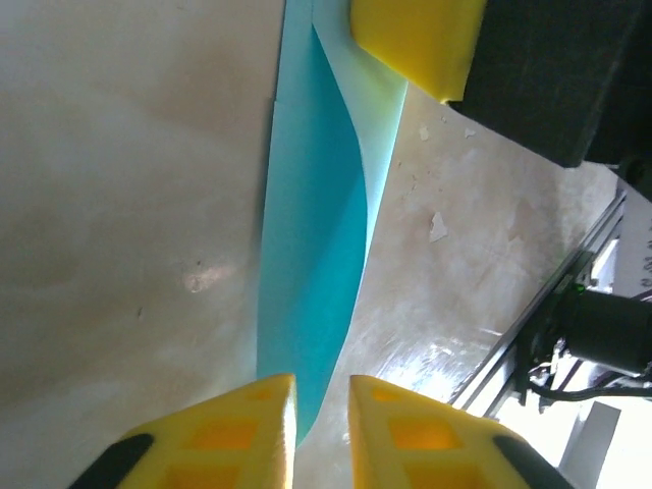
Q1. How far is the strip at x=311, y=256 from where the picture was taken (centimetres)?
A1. I'd estimate 11.9 cm.

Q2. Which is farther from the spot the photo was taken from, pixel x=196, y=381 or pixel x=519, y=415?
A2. It's pixel x=519, y=415.

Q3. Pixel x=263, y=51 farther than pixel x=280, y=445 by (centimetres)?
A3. That's about 3.0 cm.

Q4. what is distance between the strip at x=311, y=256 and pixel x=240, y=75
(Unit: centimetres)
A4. approx 5.2 cm

